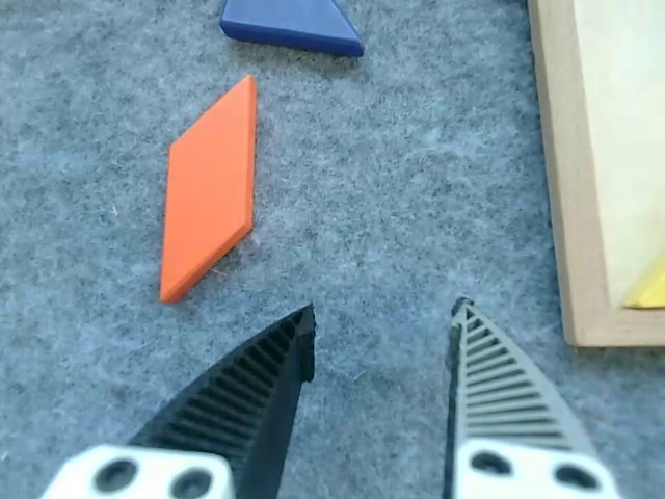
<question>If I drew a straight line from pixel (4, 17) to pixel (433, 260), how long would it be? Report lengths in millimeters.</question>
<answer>Roughly 176 millimeters.</answer>
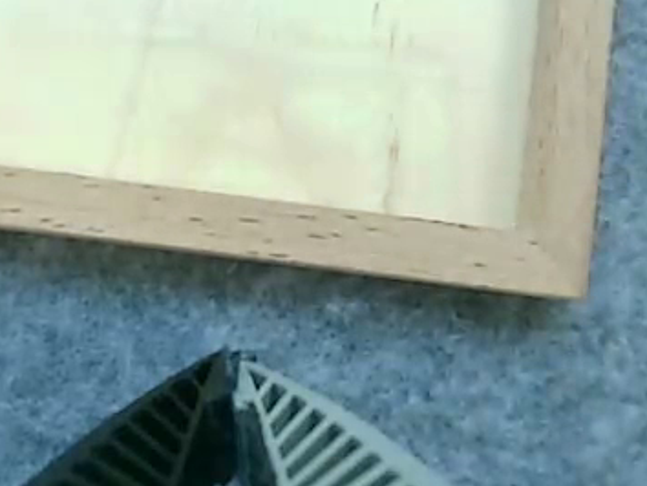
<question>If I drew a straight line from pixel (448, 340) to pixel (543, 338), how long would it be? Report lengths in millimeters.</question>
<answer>Roughly 15 millimeters.</answer>
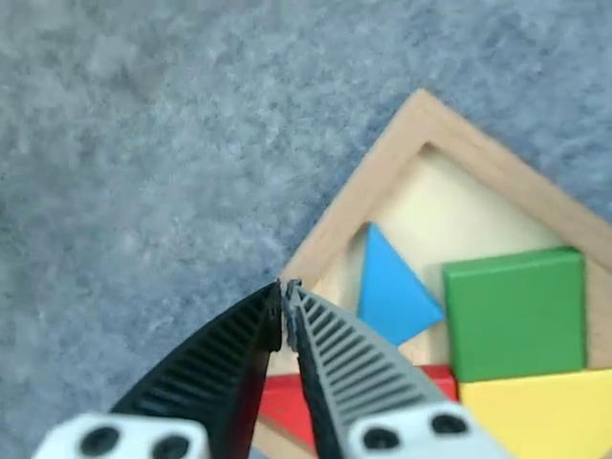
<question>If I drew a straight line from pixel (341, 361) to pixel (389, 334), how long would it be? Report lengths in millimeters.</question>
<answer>Roughly 41 millimeters.</answer>
